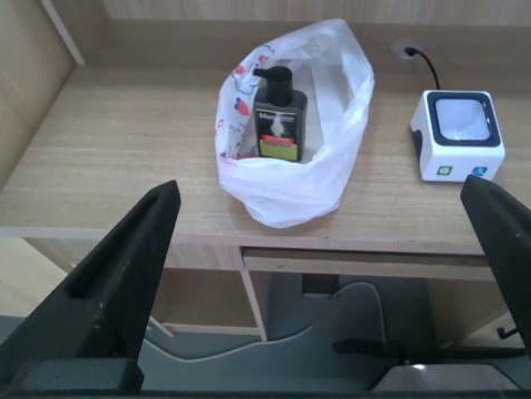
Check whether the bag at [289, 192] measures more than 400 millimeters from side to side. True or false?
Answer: False
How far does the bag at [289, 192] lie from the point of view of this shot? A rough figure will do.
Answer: 40 centimeters
